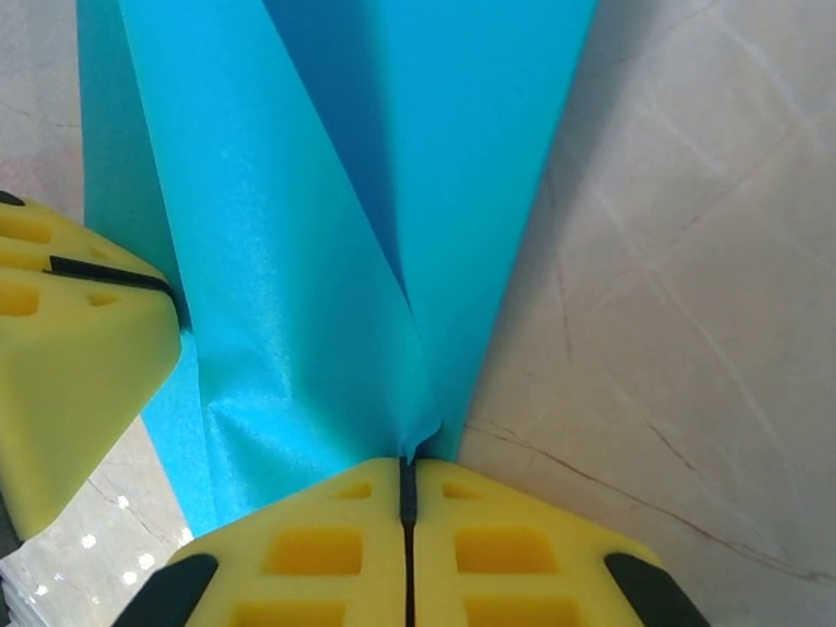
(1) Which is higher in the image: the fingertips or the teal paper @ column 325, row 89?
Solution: The teal paper @ column 325, row 89
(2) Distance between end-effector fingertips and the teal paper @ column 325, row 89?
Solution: About 6.1 cm
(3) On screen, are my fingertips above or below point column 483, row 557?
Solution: Above
